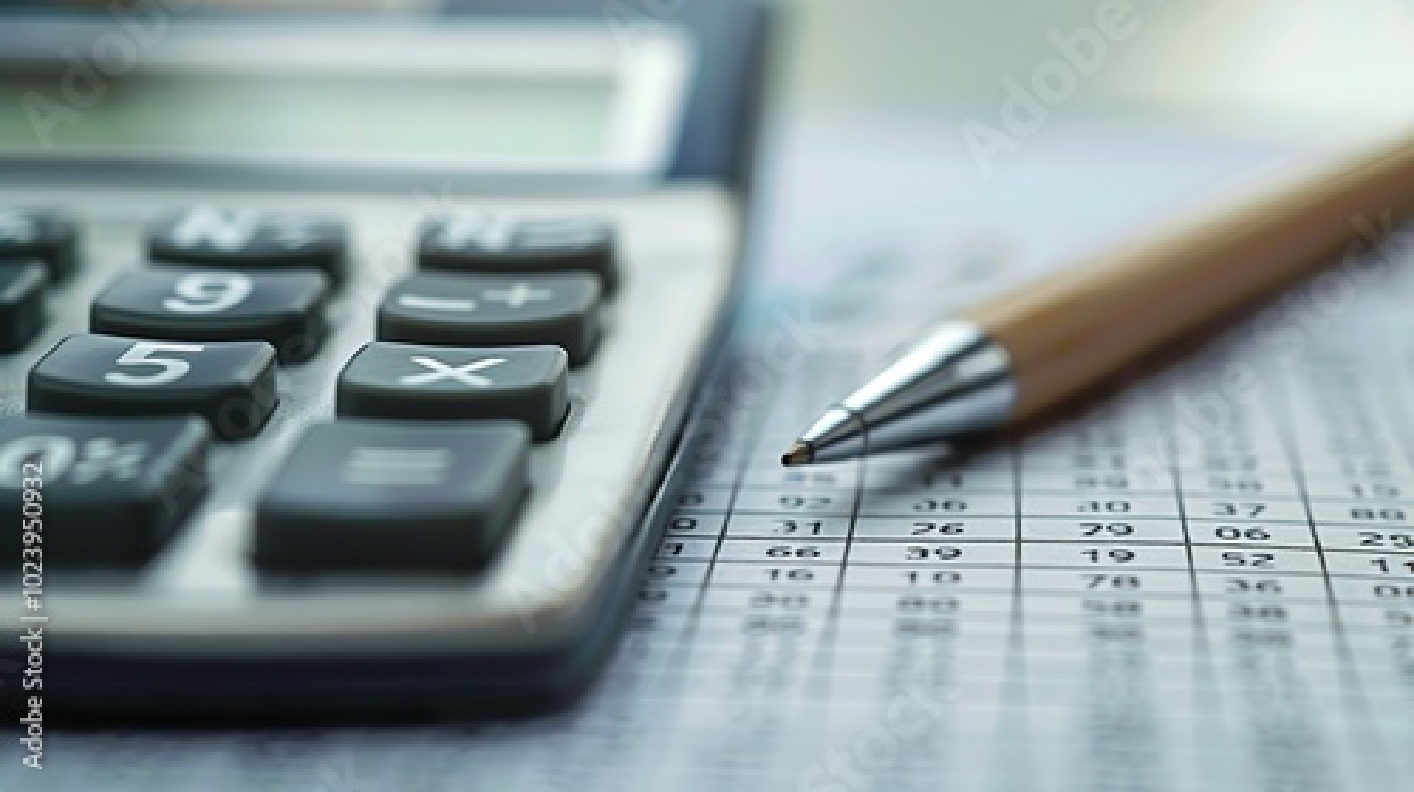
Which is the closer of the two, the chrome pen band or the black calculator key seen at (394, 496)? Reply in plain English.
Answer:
The black calculator key is in front.
